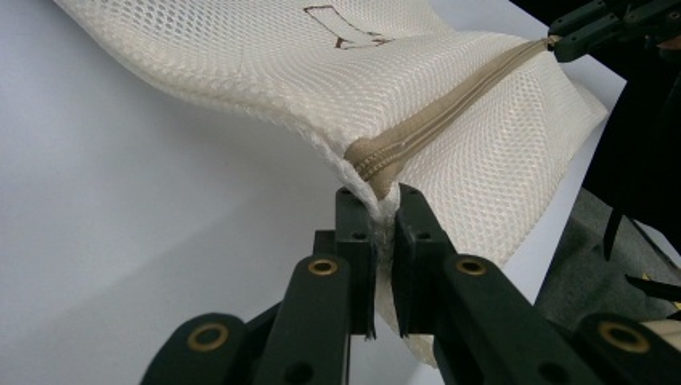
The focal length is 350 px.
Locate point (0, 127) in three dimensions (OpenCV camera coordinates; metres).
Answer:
(-0.127, -0.024, 0.129)

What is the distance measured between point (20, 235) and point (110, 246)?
0.03 meters

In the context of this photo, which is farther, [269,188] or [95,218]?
[269,188]

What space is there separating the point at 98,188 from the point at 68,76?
63mm

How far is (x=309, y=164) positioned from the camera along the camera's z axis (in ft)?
0.56

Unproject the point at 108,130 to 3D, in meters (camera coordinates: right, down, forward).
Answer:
(-0.097, -0.026, 0.144)

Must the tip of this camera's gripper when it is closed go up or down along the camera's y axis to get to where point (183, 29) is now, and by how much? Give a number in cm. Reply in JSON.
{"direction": "up", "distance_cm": 8.1}

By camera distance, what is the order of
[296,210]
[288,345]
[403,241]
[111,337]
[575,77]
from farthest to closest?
[575,77] → [296,210] → [111,337] → [403,241] → [288,345]

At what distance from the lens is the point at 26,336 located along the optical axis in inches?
3.85

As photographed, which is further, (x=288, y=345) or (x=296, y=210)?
(x=296, y=210)

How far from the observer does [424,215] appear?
8.5 cm

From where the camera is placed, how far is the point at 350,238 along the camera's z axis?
0.247 ft

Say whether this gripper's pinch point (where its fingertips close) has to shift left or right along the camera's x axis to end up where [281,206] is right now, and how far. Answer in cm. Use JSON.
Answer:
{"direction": "left", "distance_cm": 3.5}

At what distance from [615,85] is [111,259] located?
508 mm

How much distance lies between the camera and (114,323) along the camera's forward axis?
10.7 centimetres

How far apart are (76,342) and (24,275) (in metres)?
0.03

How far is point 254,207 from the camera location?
147mm

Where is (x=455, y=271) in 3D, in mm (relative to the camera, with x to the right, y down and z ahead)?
(22, 15, 67)

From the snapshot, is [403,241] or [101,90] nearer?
[403,241]

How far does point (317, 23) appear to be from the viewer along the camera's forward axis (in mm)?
219

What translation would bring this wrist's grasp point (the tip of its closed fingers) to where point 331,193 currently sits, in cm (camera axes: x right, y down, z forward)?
(-1.4, -0.7, 5.2)

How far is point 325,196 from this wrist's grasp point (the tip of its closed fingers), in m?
0.05

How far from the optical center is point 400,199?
9.4 cm

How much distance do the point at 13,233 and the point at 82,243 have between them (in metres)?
0.02

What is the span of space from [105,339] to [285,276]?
0.195 feet

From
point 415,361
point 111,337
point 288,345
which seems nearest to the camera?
point 288,345

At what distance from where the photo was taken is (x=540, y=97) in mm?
216
